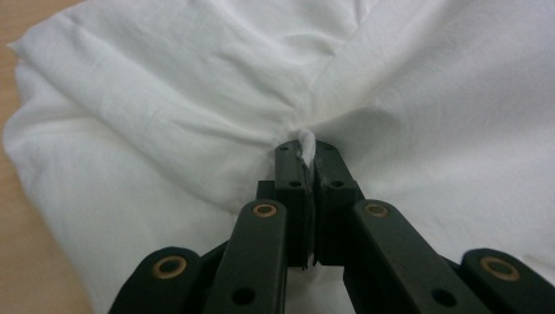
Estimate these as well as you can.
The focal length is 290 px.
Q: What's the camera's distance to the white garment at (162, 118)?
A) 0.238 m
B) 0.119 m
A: B)
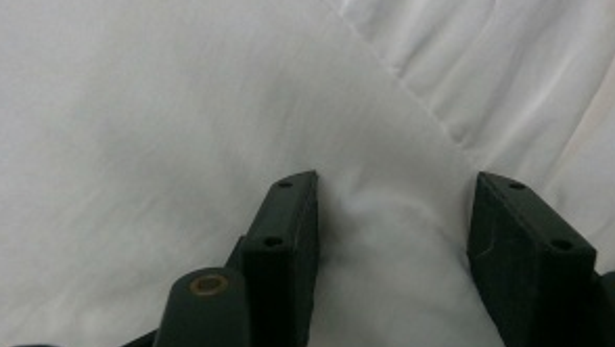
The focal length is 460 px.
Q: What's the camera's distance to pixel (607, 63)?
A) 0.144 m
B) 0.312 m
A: A)
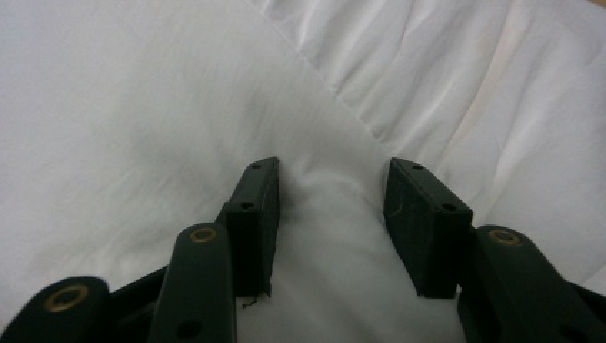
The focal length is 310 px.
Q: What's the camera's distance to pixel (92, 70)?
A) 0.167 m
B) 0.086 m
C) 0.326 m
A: A)
